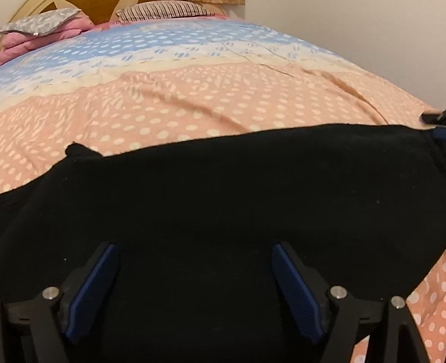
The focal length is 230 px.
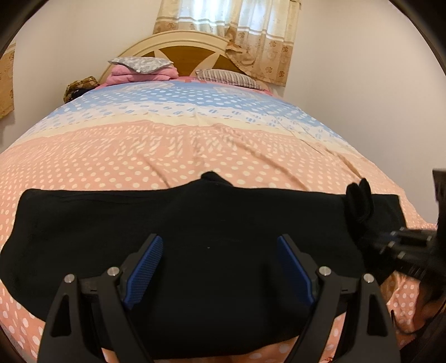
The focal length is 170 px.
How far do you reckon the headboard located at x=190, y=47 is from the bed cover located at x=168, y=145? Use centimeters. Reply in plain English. They're about 162.1 cm apart.
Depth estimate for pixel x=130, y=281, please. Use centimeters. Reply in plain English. Depth: 6.3 cm.
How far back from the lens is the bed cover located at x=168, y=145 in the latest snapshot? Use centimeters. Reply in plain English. I'd say 29.4 cm.
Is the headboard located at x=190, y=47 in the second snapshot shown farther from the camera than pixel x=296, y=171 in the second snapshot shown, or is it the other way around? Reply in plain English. The headboard located at x=190, y=47 in the second snapshot shown is further away.
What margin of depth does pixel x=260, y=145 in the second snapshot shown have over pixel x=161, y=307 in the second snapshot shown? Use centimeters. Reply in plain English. My estimate is 23.2 cm.
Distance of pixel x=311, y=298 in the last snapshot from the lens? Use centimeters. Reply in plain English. That's 5.4 cm.
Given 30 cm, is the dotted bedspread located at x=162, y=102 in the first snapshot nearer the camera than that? Yep.
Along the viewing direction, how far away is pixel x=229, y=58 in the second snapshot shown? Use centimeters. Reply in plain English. 135.5 cm.
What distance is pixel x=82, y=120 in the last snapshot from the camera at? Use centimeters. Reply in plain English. Approximately 35.7 cm.
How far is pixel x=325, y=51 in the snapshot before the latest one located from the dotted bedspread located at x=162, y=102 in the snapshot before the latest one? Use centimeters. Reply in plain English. They're about 70.6 cm apart.
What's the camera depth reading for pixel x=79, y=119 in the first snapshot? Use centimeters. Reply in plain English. Maybe 23.3 cm.
